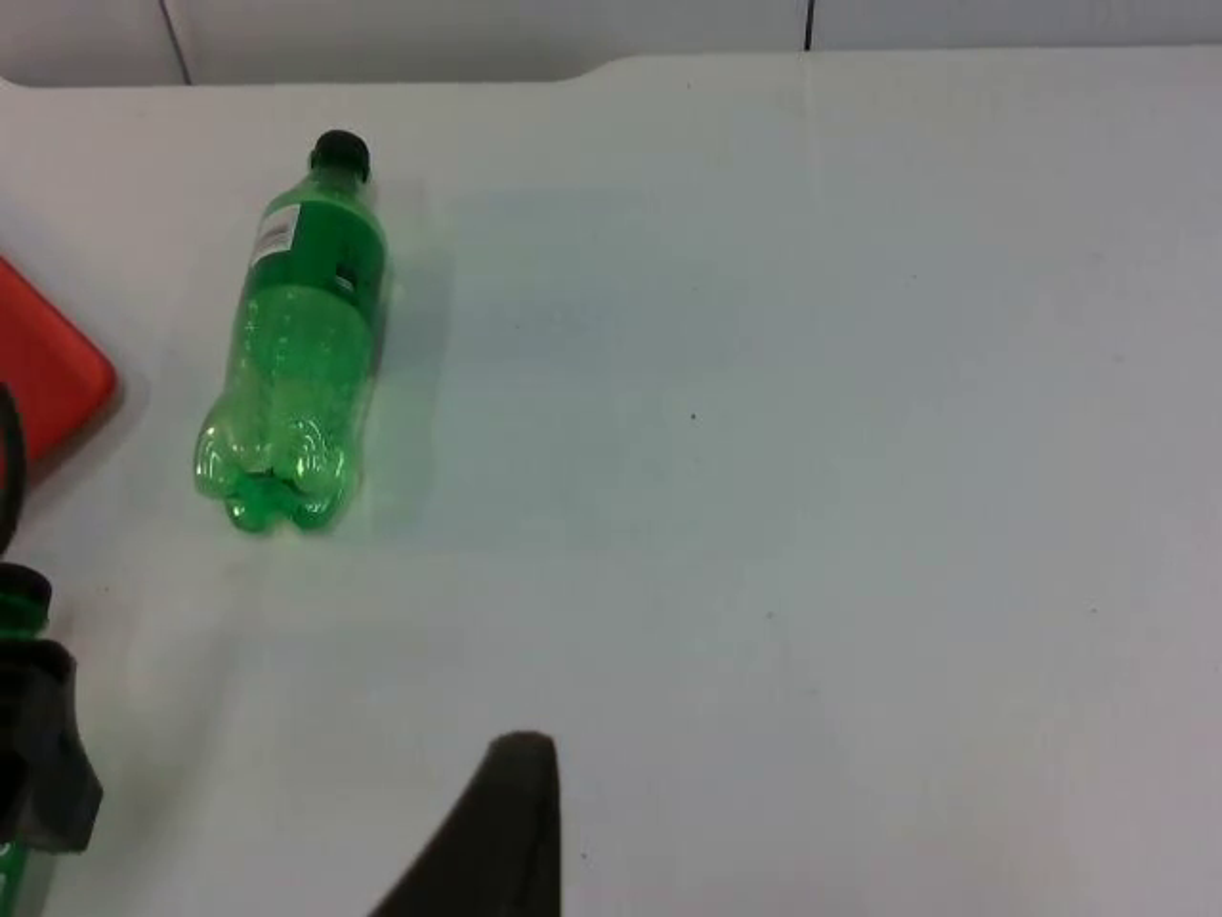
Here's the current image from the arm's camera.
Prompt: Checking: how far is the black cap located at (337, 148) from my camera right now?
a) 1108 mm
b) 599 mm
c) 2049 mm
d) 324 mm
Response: b)

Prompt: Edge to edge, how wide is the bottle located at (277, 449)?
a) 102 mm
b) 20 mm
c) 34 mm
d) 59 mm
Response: d)

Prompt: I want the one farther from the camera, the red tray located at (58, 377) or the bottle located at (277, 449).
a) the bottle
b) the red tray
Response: b)

